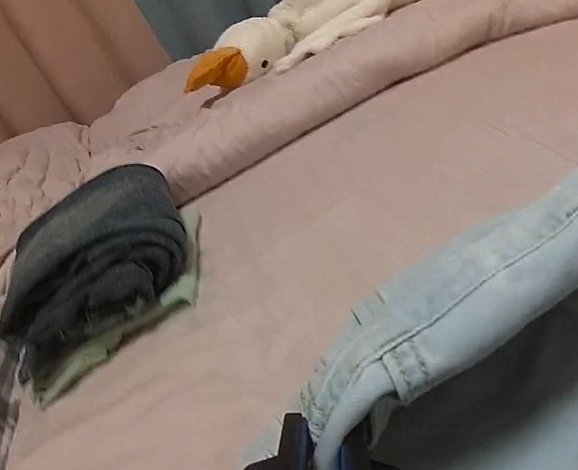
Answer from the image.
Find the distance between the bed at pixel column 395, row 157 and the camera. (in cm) Roughly 40.9 cm from the viewpoint.
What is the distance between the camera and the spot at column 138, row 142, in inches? Somewhere near 31.1 in.
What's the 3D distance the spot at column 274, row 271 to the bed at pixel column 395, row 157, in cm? 16.5 cm or so.
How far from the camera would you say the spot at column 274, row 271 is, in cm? 35.4 cm or so.
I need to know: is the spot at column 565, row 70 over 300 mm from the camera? Yes
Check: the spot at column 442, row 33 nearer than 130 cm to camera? Yes
